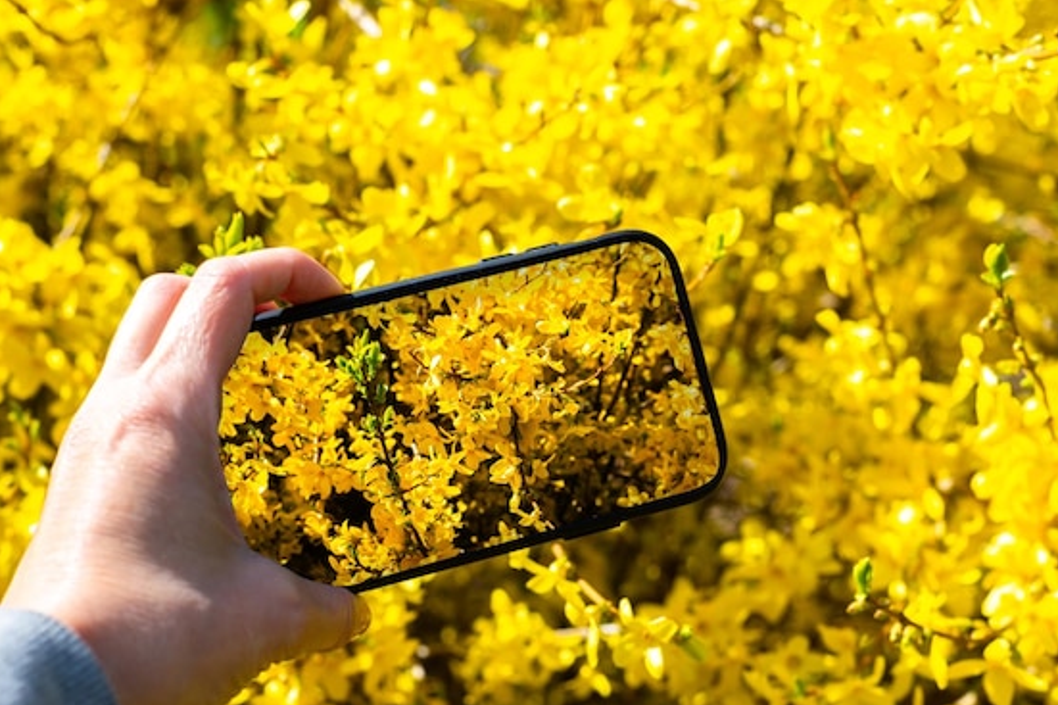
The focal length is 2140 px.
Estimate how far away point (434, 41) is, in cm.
74.9
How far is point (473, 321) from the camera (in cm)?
60.0
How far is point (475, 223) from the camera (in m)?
0.713
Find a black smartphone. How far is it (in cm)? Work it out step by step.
Location: (471, 412)
Edges: (225, 473), (701, 358)
Apparent size = √((701 − 225)² + (473 − 358)²) = 490 px
Real size ≈ 13.8 cm
Depth = focal length × real size ÷ apparent size = 2140 × 13.8 ÷ 490 = 60.3 cm
